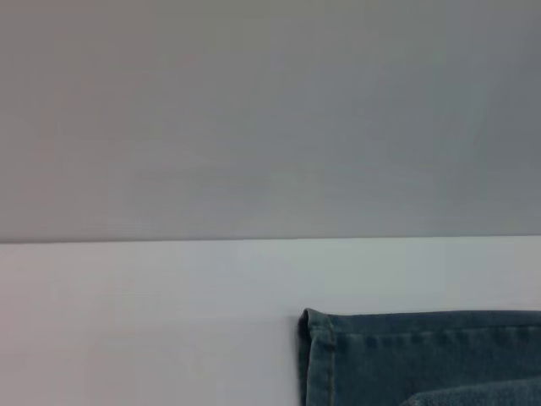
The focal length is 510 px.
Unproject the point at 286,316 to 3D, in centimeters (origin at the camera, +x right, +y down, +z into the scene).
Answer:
(1.7, 8.8, 40.7)

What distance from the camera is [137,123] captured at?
35.2cm

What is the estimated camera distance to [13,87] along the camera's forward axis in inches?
12.71

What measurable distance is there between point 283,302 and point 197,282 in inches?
2.83

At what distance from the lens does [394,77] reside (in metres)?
0.347

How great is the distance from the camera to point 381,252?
46.3 centimetres

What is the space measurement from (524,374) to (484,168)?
6.42 inches

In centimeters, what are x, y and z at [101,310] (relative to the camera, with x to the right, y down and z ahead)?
(-12.4, 8.0, 39.4)

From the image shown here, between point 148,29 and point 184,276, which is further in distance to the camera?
point 184,276

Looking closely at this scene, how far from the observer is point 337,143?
382mm

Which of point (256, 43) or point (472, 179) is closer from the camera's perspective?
point (256, 43)

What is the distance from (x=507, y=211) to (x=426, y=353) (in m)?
0.154

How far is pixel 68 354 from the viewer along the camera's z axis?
1.205 feet

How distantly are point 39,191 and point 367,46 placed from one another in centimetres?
25.7

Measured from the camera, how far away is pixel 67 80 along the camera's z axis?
1.061ft

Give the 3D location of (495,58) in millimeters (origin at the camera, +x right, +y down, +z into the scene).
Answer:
(153, -97, 345)

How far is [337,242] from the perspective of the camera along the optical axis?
464 mm

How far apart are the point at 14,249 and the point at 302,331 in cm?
24.4

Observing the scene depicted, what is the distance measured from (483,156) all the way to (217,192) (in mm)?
211

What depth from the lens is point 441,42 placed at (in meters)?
0.332

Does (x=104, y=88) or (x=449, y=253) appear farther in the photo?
(x=449, y=253)
